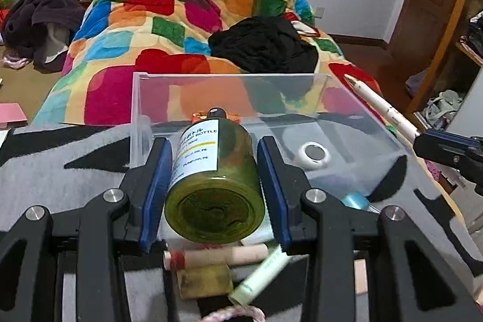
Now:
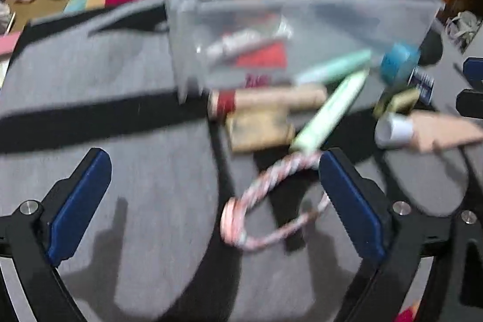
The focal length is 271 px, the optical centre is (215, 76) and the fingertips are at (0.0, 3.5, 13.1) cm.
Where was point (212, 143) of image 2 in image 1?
[165, 288]
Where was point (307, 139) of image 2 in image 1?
[243, 292]
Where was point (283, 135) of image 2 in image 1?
[221, 289]
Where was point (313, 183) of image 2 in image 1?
out of view
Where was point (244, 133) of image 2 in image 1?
[190, 286]
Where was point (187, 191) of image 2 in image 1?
out of view
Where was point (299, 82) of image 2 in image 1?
[243, 243]
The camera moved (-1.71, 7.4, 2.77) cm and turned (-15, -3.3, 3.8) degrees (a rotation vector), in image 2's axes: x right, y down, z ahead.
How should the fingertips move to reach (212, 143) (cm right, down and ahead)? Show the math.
In image 1: (165, 288)
Lens distortion: too large to triangulate
Depth ≈ 16.6 cm
Right of the camera = (x - centre x) · depth / focal length = (212 - 215) · 16.6 / 271 = -0.2 cm
Down from the camera = (y - centre y) · depth / focal length = (143 - 76) · 16.6 / 271 = 4.1 cm
From the fingertips = (right, down, depth) - fingertips = (-0.2, 4.1, 16.6) - (0.0, 3.5, 13.1) = (-0.2, 0.6, 3.5) cm
Between the fingers? no
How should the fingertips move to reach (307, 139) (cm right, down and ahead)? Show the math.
In image 1: (243, 292)
Lens distortion: too large to triangulate
Depth ≈ 15.2 cm
Right of the camera ≈ 5.4 cm
Down from the camera ≈ 3.8 cm
From the fingertips = (right, down, depth) - fingertips = (5.4, 3.8, 15.2) - (0.0, 3.5, 13.1) = (5.4, 0.3, 2.1) cm
Between the fingers? no
